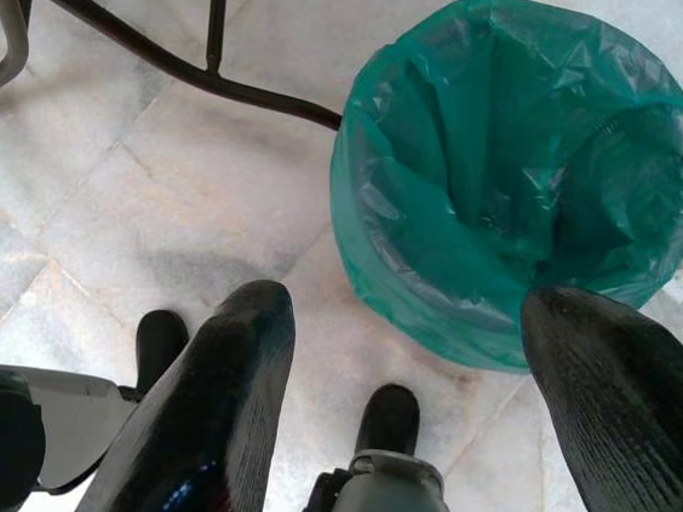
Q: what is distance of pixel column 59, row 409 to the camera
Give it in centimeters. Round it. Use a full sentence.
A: Pixel column 59, row 409 lies at roughly 36 centimeters from the camera.
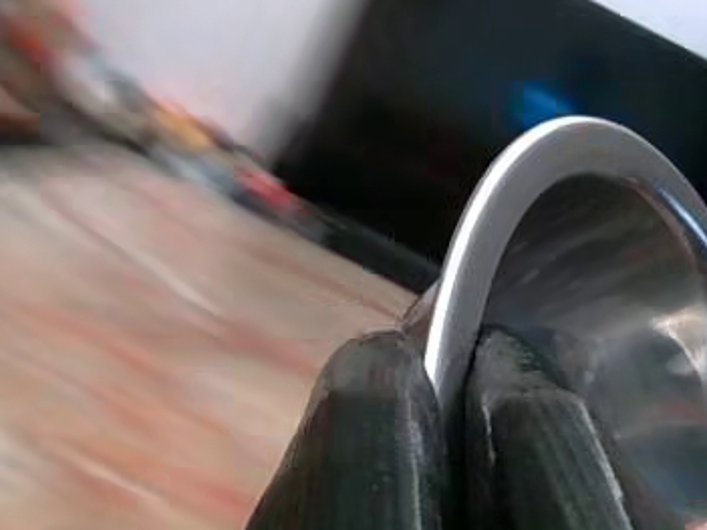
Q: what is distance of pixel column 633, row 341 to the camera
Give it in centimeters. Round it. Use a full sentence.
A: Pixel column 633, row 341 lies at roughly 18 centimeters from the camera.
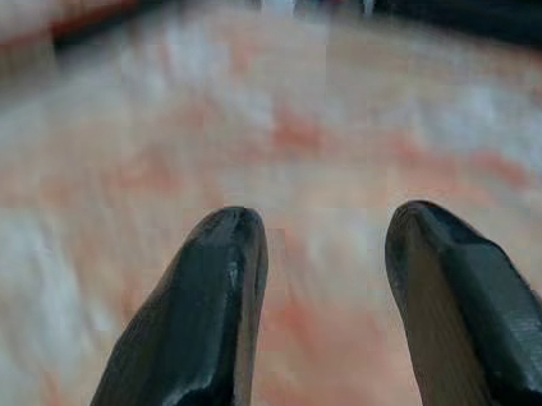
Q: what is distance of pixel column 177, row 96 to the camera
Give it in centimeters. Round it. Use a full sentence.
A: Pixel column 177, row 96 lies at roughly 51 centimeters from the camera.
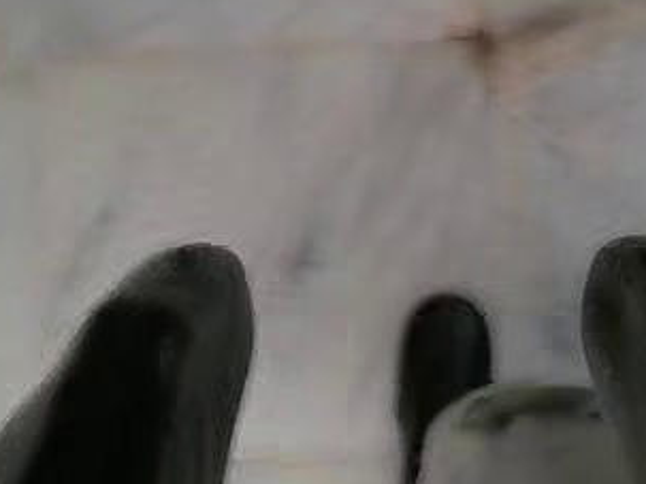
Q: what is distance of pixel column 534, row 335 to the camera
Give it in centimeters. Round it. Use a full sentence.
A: Pixel column 534, row 335 lies at roughly 66 centimeters from the camera.
